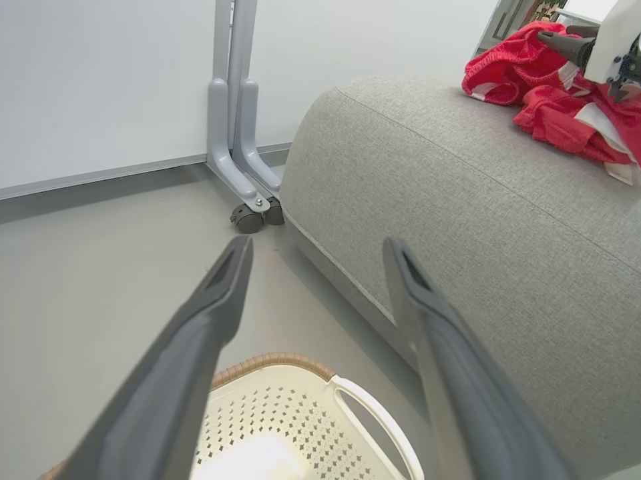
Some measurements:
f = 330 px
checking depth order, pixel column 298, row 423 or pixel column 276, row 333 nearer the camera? I'd say pixel column 298, row 423.
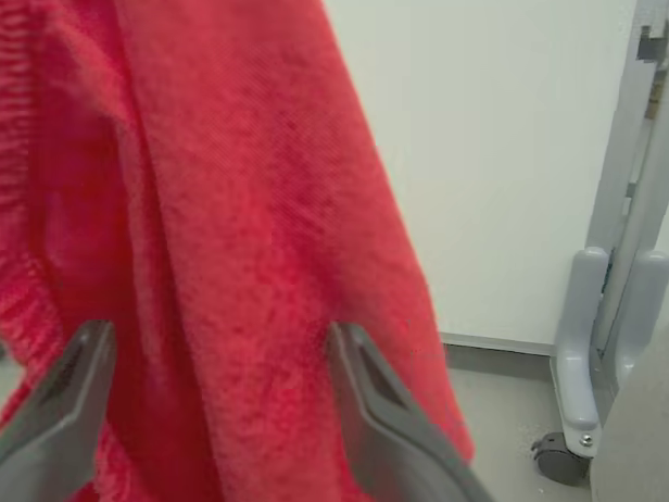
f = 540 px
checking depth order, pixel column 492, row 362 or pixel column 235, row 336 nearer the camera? I'd say pixel column 235, row 336.
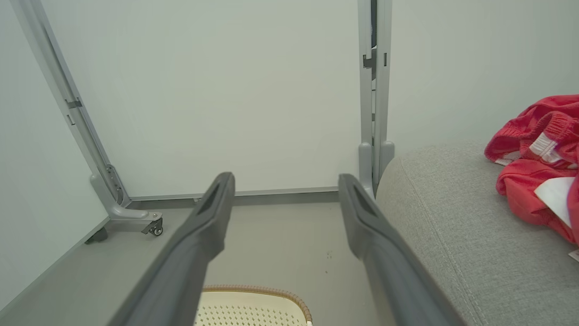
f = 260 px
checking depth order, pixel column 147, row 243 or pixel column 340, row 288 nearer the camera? I'd say pixel column 340, row 288.
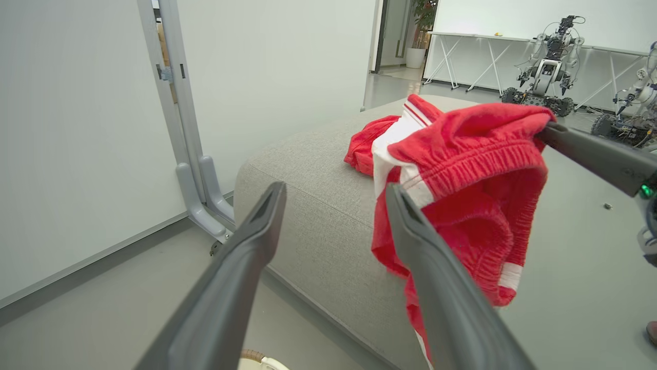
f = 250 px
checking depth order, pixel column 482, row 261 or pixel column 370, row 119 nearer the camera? I'd say pixel column 482, row 261.
